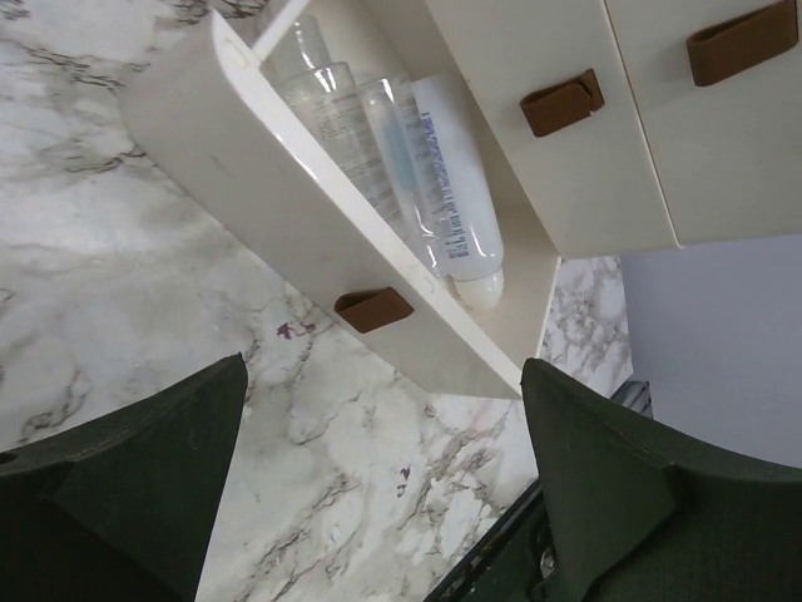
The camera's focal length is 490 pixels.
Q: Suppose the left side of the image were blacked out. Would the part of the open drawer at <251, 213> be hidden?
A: Yes.
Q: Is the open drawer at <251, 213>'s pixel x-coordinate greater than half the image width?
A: No.
